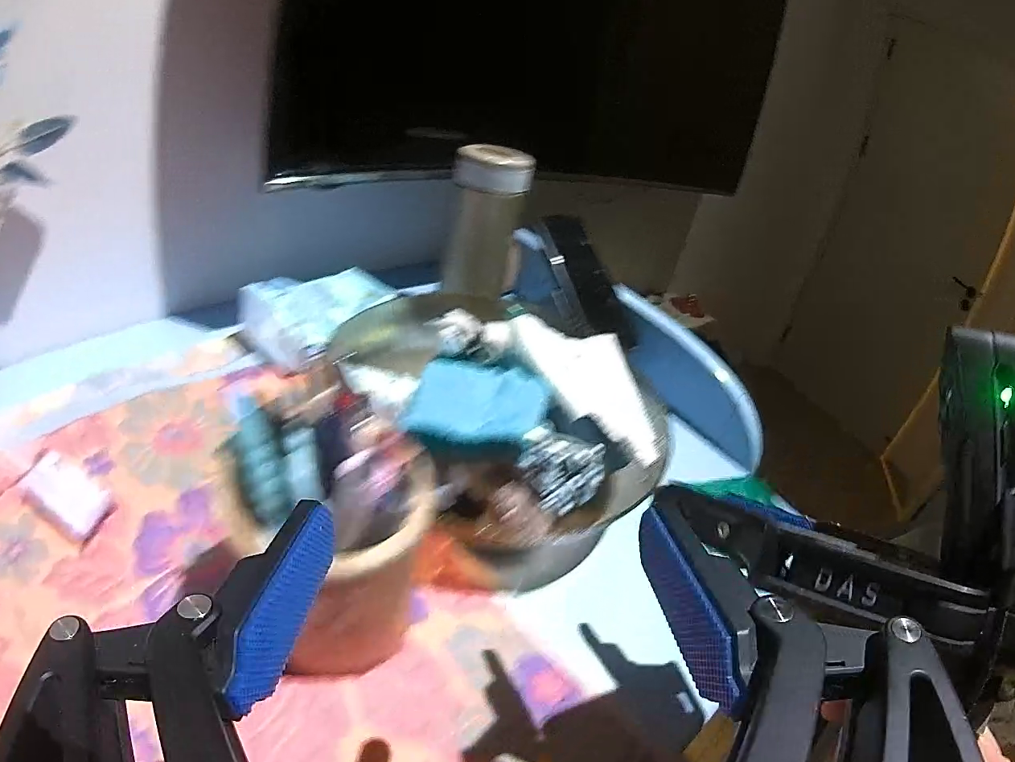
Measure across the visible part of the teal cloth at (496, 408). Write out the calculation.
Actual span ~ 8.4 cm
Endpoints: (411, 397), (548, 415)
Span in the image = sqrt((548 - 411)**2 + (415 - 397)**2) = 138 px
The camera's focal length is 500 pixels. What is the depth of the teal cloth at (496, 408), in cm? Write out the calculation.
Distance from the camera = focal length * actual span / span in the image = 500 * 8.4 / 138 = 30.4 cm
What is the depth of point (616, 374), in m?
0.35
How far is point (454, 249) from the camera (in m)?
0.47
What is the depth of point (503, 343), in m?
0.36
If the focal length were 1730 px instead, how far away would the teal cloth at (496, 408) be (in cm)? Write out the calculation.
Distance from the camera = focal length * actual span / span in the image = 1730 * 8.4 / 138 = 105.3 cm
